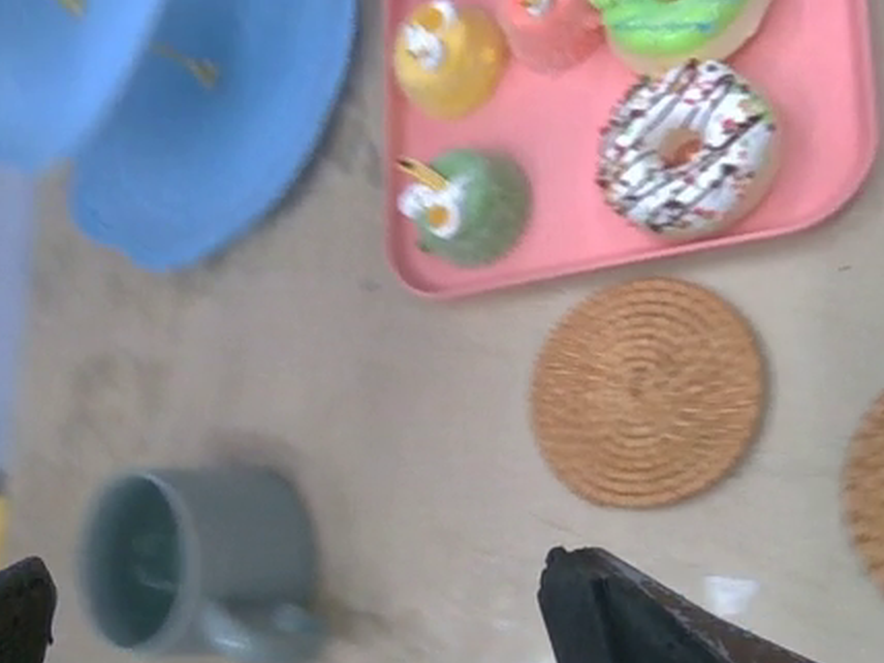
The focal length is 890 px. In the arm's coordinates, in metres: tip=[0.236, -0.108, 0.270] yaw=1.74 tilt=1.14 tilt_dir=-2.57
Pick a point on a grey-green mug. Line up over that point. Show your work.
Grey-green mug: pixel (197, 544)
Going straight down, the gripper lands at: (761, 580)
Error right in the picture ≈ -0.222 m
Error up in the picture ≈ 0.015 m
Picture right, in the arm's axes = (cos(yaw), sin(yaw)) = (cos(1.74), sin(1.74)) = (-0.168, 0.986)
Picture up, in the arm's axes = (-sin(yaw), cos(yaw)) = (-0.986, -0.168)
Move = error right * picture right + error up * picture up = -0.222 * (-0.168, 0.986) + 0.015 * (-0.986, -0.168) = (0.023, -0.221) m
Goal = tip + move = (0.236, -0.108) + (0.023, -0.221) = (0.259, -0.329) m
Length of the move = sqrt(0.023^2 + (-0.221)^2) = 0.222 m
Lined up before the move (within 0.02 m)? 0.222 >= 0.02, so no
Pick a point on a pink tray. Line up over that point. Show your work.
Pink tray: pixel (806, 58)
Going straight down, the gripper lands at: (761, 580)
Error right in the picture ≈ 0.033 m
Error up in the picture ≈ 0.202 m
Picture right, in the arm's axes = (cos(yaw), sin(yaw)) = (cos(1.74), sin(1.74)) = (-0.168, 0.986)
Picture up, in the arm's axes = (-sin(yaw), cos(yaw)) = (-0.986, -0.168)
Move = error right * picture right + error up * picture up = 0.033 * (-0.168, 0.986) + 0.202 * (-0.986, -0.168) = (-0.205, -0.001) m
Goal = tip + move = (0.236, -0.108) + (-0.205, -0.001) = (0.031, -0.109) m
Length of the move = sqrt((-0.205)^2 + (-0.001)^2) = 0.205 m
Lined up before the move (within 0.02 m)? 0.205 >= 0.02, so no
